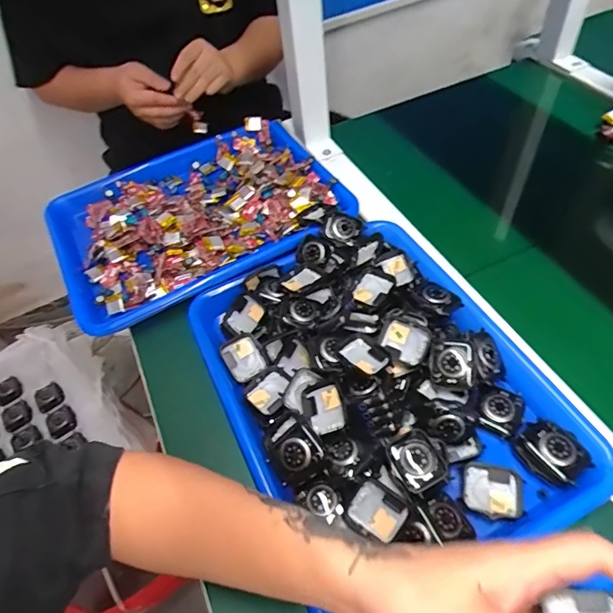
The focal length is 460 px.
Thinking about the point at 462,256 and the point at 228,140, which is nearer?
the point at 228,140

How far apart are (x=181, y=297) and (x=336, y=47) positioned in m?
0.91

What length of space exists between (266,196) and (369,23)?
79.5cm

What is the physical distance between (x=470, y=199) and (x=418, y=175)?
145 millimetres

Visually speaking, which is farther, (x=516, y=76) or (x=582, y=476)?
(x=516, y=76)

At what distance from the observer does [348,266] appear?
475 mm

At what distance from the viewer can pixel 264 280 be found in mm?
474

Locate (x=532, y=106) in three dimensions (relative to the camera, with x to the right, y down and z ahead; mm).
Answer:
(390, -343, 792)

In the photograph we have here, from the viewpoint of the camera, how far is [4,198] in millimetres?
974

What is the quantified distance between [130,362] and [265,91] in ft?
2.78

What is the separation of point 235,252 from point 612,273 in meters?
1.00

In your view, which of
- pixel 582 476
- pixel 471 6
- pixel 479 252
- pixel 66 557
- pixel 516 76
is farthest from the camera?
pixel 471 6

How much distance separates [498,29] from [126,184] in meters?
1.30

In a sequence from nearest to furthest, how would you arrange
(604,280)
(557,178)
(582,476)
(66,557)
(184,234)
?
(66,557) < (582,476) < (184,234) < (557,178) < (604,280)

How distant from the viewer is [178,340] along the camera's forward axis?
1.563ft

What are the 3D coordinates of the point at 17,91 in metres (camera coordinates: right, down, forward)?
(-0.545, -0.405, 0.867)

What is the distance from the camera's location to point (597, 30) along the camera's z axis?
31.92 inches

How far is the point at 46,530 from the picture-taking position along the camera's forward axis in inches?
11.97

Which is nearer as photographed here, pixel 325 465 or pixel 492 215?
pixel 325 465

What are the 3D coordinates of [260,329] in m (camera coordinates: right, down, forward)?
(-0.045, 0.022, 0.448)

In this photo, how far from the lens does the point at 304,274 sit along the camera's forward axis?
18.57 inches

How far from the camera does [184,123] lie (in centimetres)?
80.3

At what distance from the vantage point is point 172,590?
0.85 metres
